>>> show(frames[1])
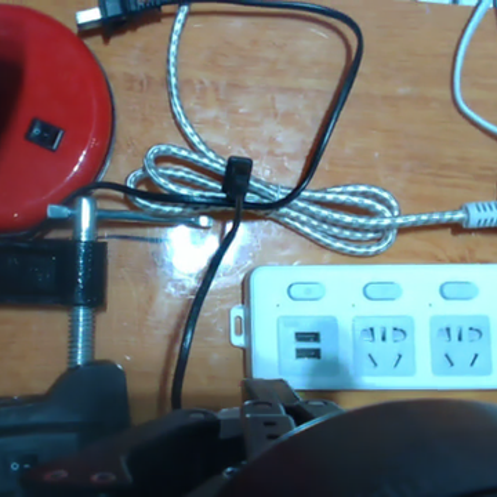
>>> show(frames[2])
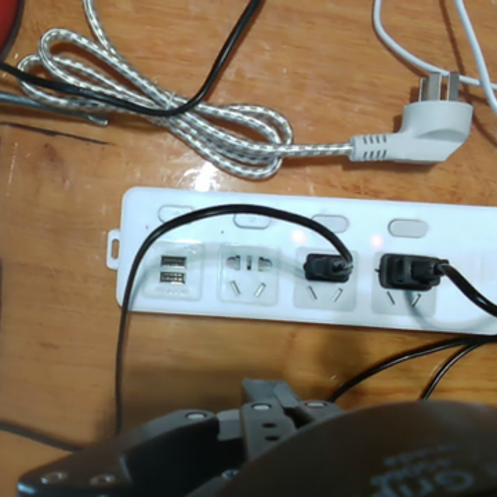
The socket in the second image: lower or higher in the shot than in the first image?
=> higher
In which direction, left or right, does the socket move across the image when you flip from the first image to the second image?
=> left
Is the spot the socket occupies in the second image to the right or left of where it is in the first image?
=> left
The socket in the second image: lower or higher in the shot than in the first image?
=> higher
